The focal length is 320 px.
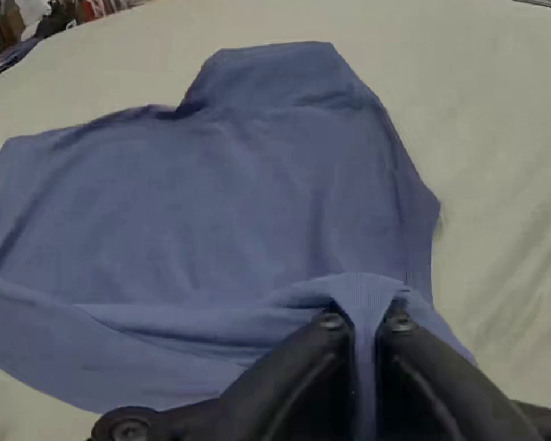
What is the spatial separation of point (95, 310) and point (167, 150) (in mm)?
198

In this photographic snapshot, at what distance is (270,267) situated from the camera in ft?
0.871

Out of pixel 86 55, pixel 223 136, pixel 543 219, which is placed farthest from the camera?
pixel 86 55

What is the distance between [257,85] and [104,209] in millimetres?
229

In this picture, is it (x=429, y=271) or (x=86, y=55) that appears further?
(x=86, y=55)

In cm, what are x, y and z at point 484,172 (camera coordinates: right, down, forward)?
(19.0, -4.0, 25.1)

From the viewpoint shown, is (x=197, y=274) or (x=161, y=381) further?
(x=197, y=274)

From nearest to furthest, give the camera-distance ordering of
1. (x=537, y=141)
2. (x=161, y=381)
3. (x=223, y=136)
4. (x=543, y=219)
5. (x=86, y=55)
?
(x=161, y=381) < (x=543, y=219) < (x=537, y=141) < (x=223, y=136) < (x=86, y=55)

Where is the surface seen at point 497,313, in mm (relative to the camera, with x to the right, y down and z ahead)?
(152, 74, 190)

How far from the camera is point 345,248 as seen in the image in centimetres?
25.3

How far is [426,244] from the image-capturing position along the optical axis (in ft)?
0.748

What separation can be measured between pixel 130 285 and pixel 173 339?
0.081 metres

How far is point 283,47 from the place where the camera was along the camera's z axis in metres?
0.372

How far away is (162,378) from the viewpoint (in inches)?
7.37

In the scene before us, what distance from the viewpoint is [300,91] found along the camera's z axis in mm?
354

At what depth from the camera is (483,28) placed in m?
0.382

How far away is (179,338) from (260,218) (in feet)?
0.405

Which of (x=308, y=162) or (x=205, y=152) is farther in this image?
(x=205, y=152)

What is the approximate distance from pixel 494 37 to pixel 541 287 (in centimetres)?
41.2

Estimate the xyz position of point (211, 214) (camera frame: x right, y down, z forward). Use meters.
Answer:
(-0.060, -0.004, 0.308)

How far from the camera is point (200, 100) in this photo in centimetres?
37.5

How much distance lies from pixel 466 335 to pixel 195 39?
62.0 cm

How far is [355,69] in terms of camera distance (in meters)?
0.378
